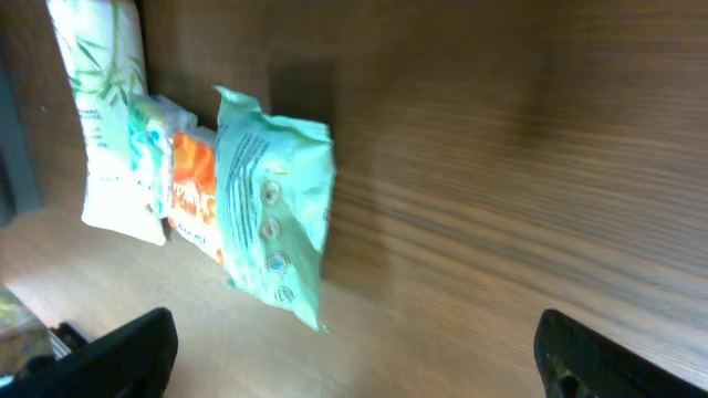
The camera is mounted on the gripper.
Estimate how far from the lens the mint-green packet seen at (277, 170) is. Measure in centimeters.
16.3 cm

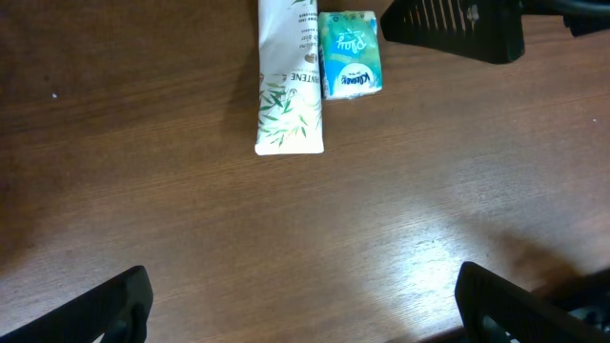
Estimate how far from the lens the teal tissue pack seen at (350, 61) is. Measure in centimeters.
28.3 cm

